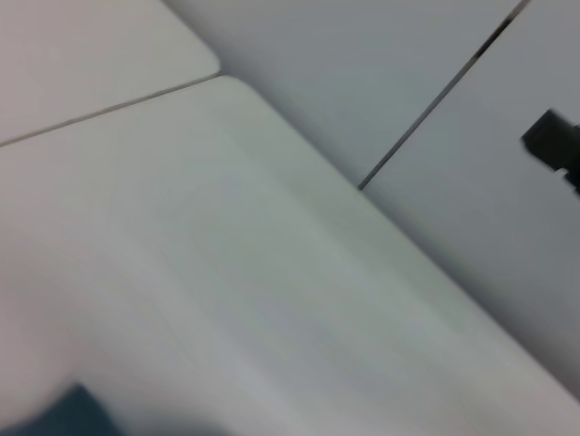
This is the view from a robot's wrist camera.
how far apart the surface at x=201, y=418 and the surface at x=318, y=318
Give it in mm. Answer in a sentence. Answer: I get 134 mm.
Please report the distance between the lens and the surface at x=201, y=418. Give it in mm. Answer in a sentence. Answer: The surface at x=201, y=418 sits about 382 mm away.
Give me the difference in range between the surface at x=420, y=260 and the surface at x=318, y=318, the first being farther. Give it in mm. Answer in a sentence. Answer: I'd say 120 mm.
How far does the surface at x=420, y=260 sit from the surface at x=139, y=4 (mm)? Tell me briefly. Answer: approx 364 mm
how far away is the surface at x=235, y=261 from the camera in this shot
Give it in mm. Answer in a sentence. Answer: That's 479 mm.
